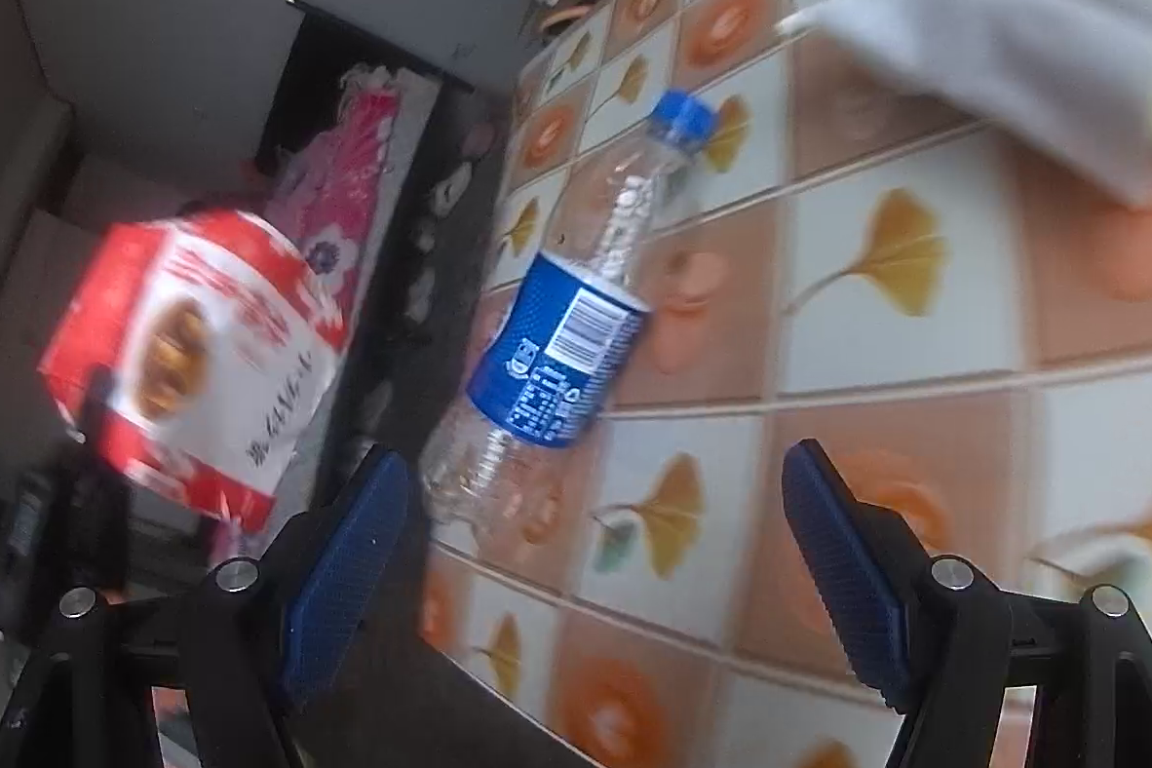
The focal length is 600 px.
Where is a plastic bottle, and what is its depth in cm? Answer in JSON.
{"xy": [491, 463], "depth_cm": 32.2}
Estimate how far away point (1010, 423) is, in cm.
12.4
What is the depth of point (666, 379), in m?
0.241
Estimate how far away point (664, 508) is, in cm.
21.2
